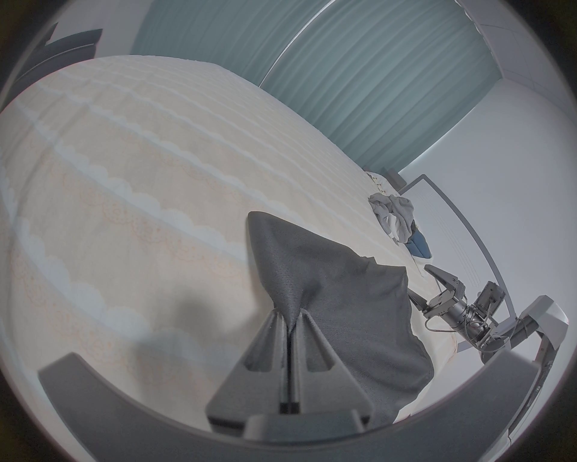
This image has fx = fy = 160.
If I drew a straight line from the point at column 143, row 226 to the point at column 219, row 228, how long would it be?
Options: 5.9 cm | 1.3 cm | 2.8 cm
5.9 cm
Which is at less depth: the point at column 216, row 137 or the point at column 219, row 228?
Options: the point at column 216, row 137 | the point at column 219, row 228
the point at column 219, row 228
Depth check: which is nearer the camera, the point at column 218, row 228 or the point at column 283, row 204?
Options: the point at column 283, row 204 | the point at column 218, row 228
the point at column 218, row 228
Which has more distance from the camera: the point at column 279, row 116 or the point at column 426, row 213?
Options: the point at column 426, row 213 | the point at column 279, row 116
the point at column 426, row 213
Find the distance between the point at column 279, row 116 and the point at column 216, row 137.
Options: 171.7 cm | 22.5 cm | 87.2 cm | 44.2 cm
44.2 cm
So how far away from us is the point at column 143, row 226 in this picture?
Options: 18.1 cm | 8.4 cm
8.4 cm
